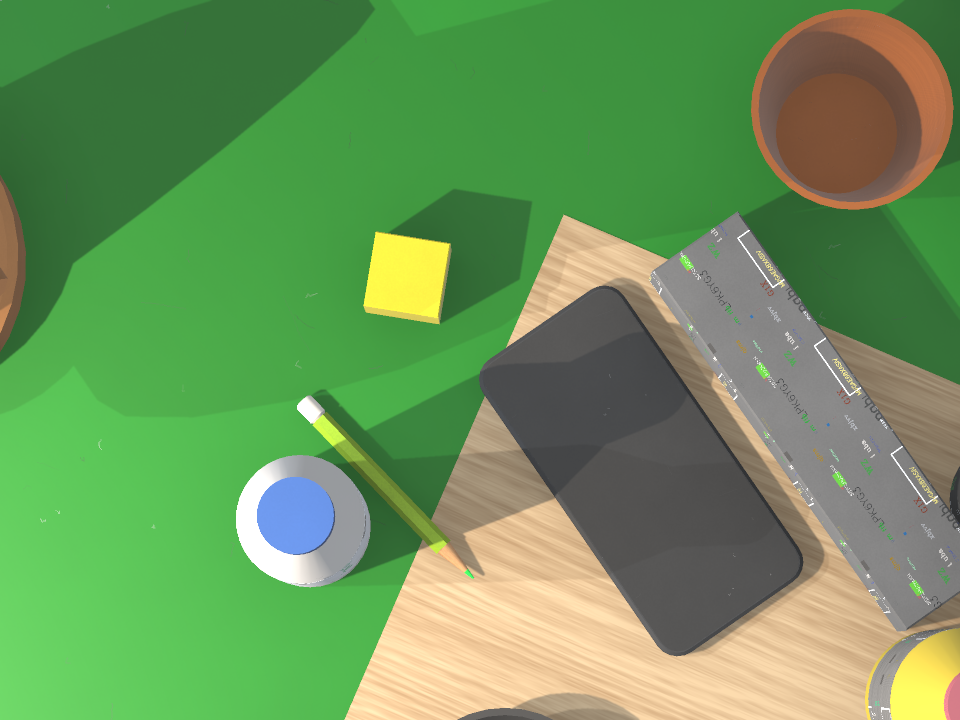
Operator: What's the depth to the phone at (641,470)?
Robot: Maybe 1.62 m.
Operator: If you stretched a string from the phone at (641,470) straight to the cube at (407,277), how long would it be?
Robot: 0.13 m or so.
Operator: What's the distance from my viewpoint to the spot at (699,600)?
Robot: Close to 1.62 m.
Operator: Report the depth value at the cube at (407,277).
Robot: I'd estimate 1.61 m.
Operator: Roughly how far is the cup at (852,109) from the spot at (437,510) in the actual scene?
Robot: About 0.24 m apart.
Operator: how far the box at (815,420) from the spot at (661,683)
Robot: Roughly 0.13 m in a straight line.
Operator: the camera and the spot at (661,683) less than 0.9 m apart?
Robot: no
